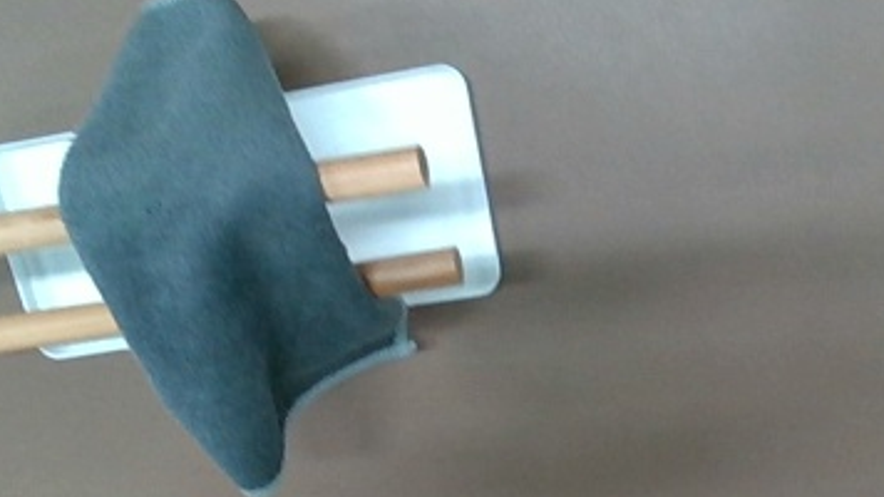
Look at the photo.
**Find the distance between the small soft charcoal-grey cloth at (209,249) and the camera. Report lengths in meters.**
0.322 m.

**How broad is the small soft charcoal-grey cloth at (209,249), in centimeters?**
8.3 cm.

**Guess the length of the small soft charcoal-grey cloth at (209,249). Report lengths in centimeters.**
15.2 cm.

